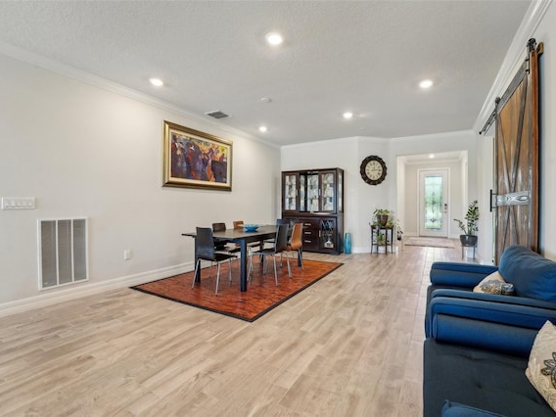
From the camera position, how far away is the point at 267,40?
2628mm

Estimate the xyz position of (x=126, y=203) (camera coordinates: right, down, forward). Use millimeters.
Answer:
(-2063, -74, 3860)

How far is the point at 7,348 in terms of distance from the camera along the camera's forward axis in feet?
7.23

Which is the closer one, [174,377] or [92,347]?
[174,377]

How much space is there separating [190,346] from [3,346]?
4.81 feet

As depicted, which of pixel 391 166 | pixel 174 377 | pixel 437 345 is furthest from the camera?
pixel 391 166

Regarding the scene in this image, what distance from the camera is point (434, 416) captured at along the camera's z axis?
0.93 metres

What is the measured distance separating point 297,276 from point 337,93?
2.72 m

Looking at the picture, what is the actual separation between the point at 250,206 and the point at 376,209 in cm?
291

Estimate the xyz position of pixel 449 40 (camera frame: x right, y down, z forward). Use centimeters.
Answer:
(163, -159, 255)

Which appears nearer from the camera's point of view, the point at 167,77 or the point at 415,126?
the point at 167,77

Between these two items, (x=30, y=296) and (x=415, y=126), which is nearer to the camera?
(x=30, y=296)

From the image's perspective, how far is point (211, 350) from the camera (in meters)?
2.11

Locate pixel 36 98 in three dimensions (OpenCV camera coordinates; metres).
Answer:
(-2.56, -1.17, 3.03)

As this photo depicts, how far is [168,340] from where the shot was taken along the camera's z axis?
7.52 feet

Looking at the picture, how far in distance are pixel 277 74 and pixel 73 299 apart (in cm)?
355

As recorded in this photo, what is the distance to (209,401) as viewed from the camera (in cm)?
157

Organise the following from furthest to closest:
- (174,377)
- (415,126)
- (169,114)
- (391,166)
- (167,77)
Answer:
1. (391,166)
2. (415,126)
3. (169,114)
4. (167,77)
5. (174,377)

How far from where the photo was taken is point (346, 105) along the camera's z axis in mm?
4279

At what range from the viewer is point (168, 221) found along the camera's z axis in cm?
440

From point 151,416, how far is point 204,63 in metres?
3.16

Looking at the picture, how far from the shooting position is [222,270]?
15.2 ft

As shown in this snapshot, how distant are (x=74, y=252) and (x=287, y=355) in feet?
9.33
